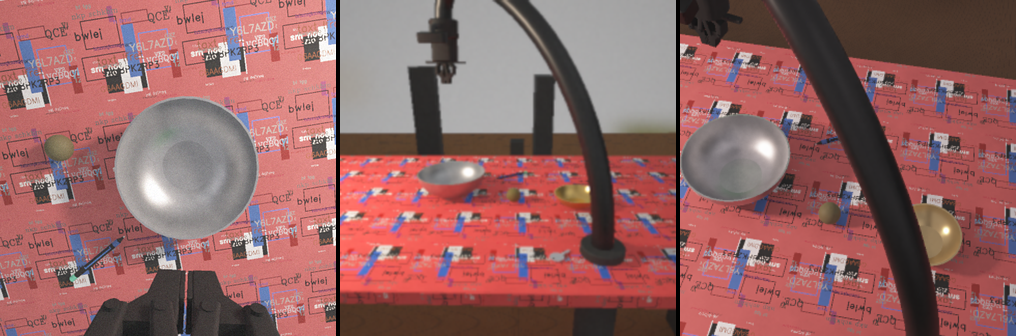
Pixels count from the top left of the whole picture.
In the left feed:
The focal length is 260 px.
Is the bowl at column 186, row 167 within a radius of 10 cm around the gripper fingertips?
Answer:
no
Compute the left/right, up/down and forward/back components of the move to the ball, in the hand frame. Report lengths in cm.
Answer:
Approximately 18.8 cm left, 3.6 cm up and 27.6 cm forward.
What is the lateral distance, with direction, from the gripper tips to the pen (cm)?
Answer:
15.8 cm left.
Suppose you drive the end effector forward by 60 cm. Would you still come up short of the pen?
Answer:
no
